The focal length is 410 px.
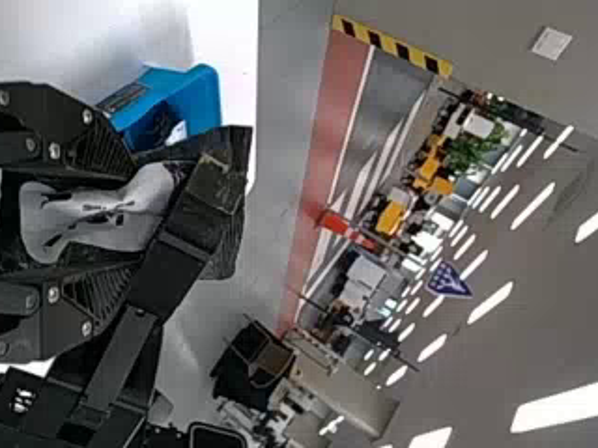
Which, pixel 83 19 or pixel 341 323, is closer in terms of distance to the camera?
pixel 83 19

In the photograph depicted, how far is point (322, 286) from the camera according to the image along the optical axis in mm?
7845

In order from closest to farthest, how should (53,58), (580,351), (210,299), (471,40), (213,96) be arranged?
(53,58) < (213,96) < (471,40) < (210,299) < (580,351)

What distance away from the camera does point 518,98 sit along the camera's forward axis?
7.432 feet

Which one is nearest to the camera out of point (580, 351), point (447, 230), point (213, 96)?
point (213, 96)

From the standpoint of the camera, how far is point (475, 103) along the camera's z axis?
8767 millimetres

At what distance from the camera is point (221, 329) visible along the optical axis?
4125mm

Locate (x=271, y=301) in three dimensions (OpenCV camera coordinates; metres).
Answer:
(-0.385, 1.074, 5.596)

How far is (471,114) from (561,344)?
21.699ft

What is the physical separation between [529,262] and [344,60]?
4.126m

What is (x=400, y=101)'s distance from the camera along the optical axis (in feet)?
18.990

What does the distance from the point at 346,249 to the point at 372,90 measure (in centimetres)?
429.9

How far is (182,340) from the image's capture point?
10.873 feet

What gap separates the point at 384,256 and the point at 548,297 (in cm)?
374.2

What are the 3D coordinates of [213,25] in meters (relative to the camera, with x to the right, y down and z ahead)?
(-0.111, -0.260, 0.517)

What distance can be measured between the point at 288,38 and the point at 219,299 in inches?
89.50

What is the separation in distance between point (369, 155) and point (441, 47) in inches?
143.18

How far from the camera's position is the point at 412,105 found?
664.7cm

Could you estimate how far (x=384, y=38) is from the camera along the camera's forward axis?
96.27 inches

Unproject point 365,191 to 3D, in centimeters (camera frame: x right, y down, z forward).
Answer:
(115.3, -58.0, 726.2)

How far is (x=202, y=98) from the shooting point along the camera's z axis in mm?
466

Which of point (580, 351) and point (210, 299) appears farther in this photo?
point (580, 351)

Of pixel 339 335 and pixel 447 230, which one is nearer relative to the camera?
pixel 339 335
